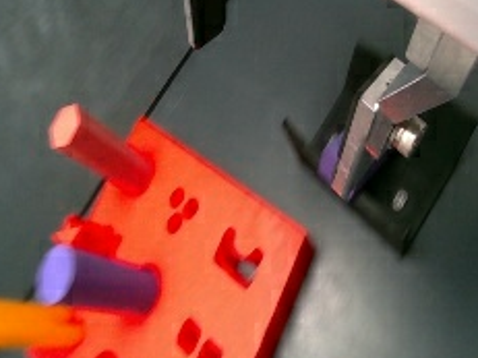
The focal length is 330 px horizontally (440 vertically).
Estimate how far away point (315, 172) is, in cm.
32.3
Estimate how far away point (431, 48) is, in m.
0.091
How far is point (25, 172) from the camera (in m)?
0.417
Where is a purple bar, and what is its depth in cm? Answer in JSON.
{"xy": [65, 276], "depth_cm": 22.9}
